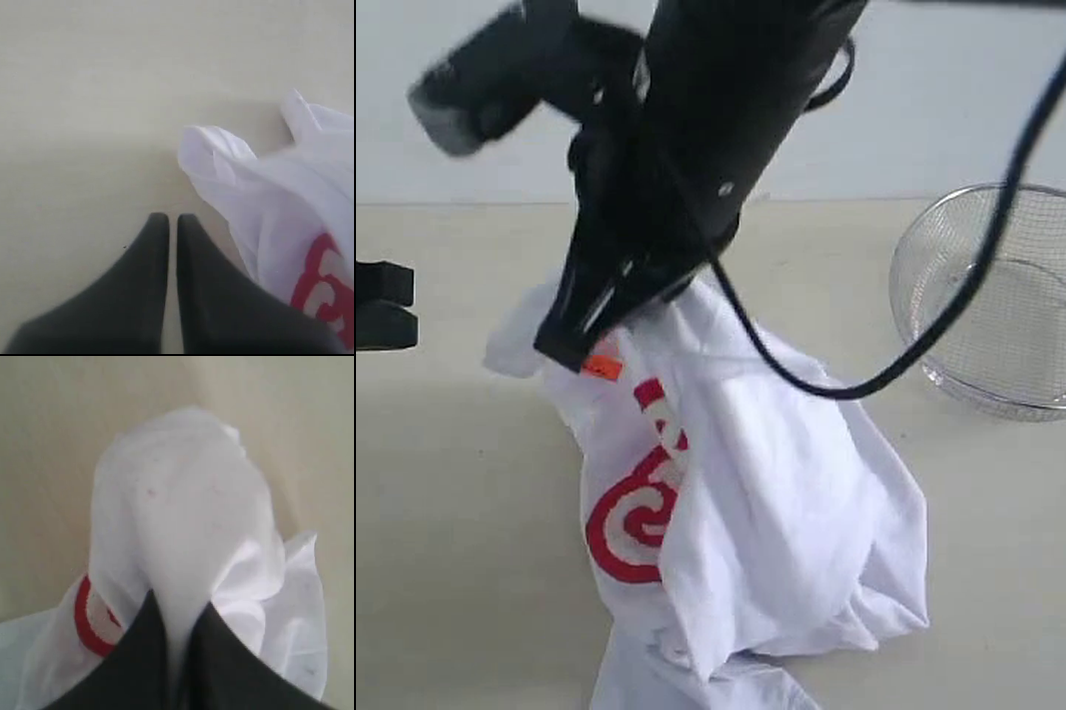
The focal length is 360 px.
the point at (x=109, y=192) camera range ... 26 cm
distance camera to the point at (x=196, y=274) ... 8 cm
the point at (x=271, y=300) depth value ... 7 cm
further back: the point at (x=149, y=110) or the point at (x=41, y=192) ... the point at (x=149, y=110)
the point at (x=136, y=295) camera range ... 7 cm
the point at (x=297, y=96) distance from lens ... 34 cm
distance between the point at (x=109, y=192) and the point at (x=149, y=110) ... 8 cm
